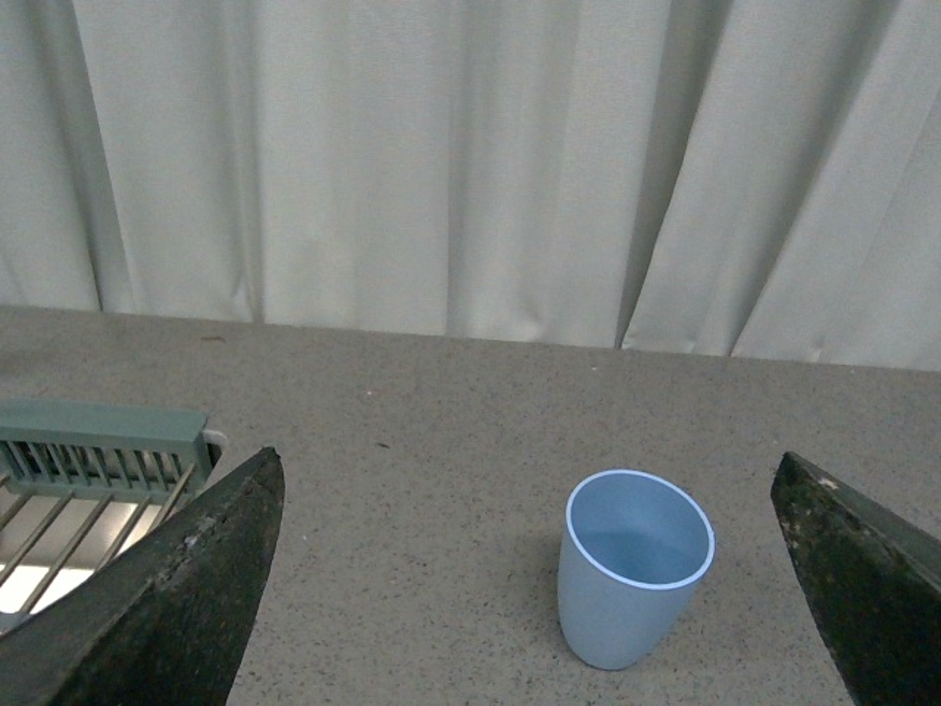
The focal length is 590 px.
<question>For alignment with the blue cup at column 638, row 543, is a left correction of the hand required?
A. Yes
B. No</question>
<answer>B. No</answer>
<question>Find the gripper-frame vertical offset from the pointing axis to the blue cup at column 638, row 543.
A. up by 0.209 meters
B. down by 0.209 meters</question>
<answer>B. down by 0.209 meters</answer>
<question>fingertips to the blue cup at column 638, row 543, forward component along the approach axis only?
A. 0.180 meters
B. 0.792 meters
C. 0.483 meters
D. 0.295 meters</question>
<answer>A. 0.180 meters</answer>
